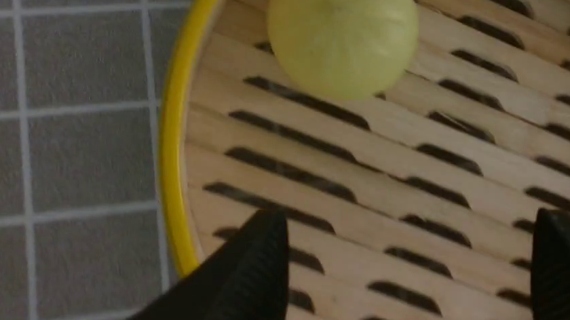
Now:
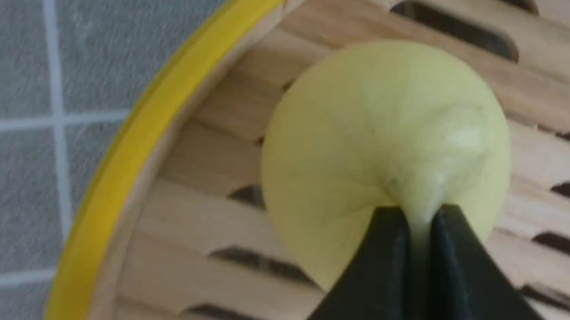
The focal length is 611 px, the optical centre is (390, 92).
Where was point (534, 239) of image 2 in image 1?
[439, 83]
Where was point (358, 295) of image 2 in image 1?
on the gripper
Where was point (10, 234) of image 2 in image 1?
[114, 75]
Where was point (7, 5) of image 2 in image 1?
out of view
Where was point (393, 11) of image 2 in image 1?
out of view
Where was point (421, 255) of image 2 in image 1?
on the gripper
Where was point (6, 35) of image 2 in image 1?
out of view
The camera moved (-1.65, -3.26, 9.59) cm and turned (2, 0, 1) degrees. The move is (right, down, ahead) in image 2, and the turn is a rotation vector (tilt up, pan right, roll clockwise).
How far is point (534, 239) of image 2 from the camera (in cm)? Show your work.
Match in image 1: (439, 83)
Lens distortion: small
Without the rotation = (439, 83) rotated by (-2, 0, -1) degrees = (439, 103)
Parallax in y = 103 - 239 = -136 px
Pixels from centre = 103 - 92 = 11 px
Depth = (focal length * move down - pixels from centre * move ahead) / parallax = (611 * (-3.26) - 11 * 9.59) / (-136) = (-1991.86 - 105.49) / (-136) = -2097.35 / (-136) = 15.4 cm
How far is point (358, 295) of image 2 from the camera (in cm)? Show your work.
Match in image 1: it moves with the camera, so can't triangulate
Depth ~ 8.3 cm
